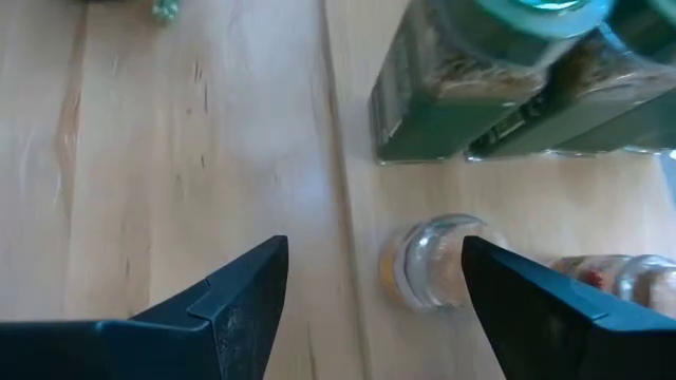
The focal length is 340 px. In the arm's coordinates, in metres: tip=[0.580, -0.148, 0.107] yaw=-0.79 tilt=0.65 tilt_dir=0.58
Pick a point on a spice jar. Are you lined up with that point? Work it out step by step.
Spice jar: at (420, 268)
Spot straight below the gripper: (336, 267)
Gap right in the image ≈ 0.023 m
Gap up in the image ≈ -0.006 m
Image right, in the arm's axes = (cos(yaw), sin(yaw)) = (cos(-0.79), sin(-0.79)) = (0.704, -0.710)
Image up, in the arm's axes = (-sin(yaw), cos(yaw)) = (0.710, 0.704)
Move = gap right * image right + gap up * image up = 0.023 * (0.704, -0.710) + (-0.006) * (0.710, 0.704) = (0.012, -0.021) m
Goal = tip + move = (0.580, -0.148) + (0.012, -0.021) = (0.592, -0.169) m
Distance to move = sqrt(0.012^2 + (-0.021)^2) = 0.024 m
Lined up (within 0.02 m)? 0.024 >= 0.02, so no
